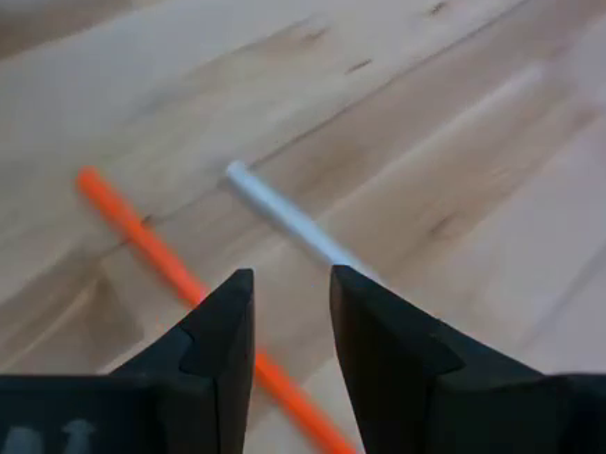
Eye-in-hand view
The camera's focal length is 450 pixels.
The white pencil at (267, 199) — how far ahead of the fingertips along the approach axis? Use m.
About 0.077 metres
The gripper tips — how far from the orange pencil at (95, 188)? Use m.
About 0.096 metres
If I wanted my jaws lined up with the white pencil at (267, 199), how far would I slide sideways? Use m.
0.003 metres to the left
